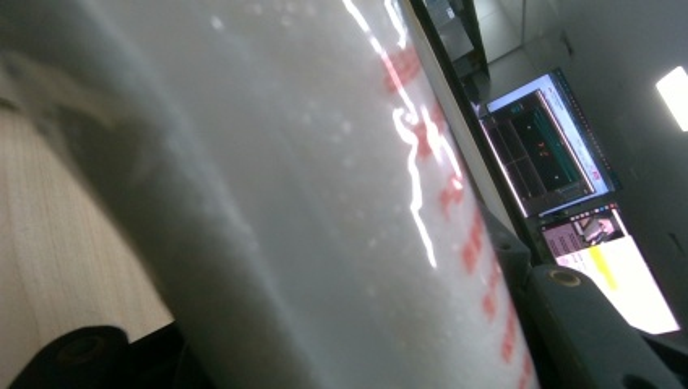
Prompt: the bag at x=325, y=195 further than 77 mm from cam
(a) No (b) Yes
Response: (a) No

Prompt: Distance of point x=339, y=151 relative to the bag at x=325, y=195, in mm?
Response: 7 mm

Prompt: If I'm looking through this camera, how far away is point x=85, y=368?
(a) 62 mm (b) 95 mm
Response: (a) 62 mm

